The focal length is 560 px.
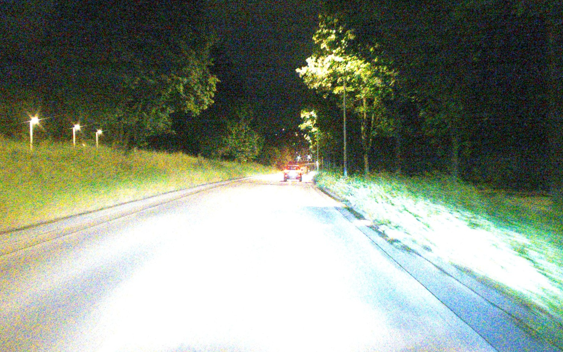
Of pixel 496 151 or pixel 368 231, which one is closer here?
pixel 368 231

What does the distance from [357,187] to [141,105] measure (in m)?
13.7

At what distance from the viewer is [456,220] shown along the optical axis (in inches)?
354

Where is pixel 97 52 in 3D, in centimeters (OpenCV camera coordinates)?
(-817, -525, 2516)

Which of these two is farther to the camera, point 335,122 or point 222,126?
point 222,126

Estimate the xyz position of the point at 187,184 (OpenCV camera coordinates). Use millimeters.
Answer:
(-5003, 456, 30281)

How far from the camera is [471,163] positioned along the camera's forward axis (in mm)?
34200

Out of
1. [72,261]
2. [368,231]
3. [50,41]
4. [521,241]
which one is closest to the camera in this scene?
[521,241]

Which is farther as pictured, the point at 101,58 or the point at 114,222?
the point at 101,58

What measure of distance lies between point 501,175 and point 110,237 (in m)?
21.7

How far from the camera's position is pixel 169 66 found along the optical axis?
26.0 meters

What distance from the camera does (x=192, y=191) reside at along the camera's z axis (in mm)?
30279

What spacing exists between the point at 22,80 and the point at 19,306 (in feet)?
168

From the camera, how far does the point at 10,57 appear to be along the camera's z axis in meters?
54.1

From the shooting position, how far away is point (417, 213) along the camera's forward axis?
37.9 ft

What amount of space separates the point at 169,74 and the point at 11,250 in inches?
692

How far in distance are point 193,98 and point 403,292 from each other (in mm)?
25093

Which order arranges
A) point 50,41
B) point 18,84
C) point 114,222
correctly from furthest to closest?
point 18,84 → point 50,41 → point 114,222

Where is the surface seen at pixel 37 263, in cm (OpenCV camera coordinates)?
(-362, 123, 847)

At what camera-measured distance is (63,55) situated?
25436 mm

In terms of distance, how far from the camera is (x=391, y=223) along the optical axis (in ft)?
39.9

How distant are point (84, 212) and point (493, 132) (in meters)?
19.2

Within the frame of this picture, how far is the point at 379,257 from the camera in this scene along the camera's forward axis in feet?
31.1
